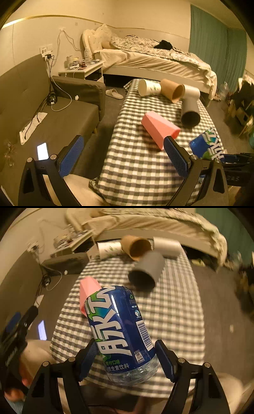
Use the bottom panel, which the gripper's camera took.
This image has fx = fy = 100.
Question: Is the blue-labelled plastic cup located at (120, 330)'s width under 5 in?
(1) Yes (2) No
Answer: (1)

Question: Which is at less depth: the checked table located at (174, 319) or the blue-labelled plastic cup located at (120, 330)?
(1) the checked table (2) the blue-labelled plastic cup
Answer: (2)

